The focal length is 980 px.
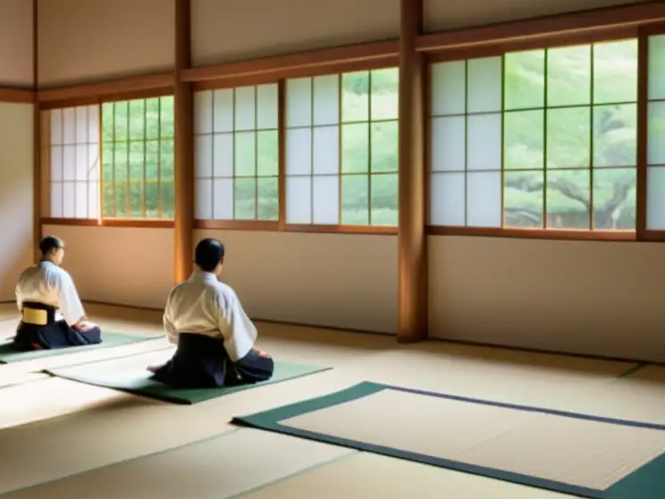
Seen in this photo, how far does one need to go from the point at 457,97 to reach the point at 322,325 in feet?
6.19

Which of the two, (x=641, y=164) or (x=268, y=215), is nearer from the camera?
(x=641, y=164)

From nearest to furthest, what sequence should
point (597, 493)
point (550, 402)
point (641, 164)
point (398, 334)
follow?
point (597, 493)
point (550, 402)
point (641, 164)
point (398, 334)

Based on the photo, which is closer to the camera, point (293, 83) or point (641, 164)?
point (641, 164)

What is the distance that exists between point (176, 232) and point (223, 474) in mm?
4674

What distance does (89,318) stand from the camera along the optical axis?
7724 mm

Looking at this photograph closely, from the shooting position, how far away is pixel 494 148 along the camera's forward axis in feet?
20.6

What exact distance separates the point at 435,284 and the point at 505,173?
0.87 m

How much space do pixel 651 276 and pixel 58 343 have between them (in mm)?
3573

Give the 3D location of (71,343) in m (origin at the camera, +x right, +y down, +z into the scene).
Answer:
(-1.66, 0.60, 6.20)

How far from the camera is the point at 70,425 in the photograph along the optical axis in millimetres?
4179

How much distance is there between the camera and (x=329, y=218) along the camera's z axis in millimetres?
7125

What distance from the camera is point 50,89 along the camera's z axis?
29.3 feet

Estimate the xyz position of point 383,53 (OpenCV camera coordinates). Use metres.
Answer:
(0.33, -1.29, 6.54)

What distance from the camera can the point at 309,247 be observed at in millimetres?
7187

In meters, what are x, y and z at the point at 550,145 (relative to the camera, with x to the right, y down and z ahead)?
(1.32, -0.63, 6.06)

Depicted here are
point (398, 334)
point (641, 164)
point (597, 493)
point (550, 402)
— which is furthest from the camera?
point (398, 334)

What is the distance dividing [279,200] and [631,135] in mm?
2690

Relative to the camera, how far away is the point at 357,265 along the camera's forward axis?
22.6ft

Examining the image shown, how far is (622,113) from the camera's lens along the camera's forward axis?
579 cm

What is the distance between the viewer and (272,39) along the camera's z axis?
7279 millimetres

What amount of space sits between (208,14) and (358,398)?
409 cm

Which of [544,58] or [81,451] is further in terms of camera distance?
[544,58]
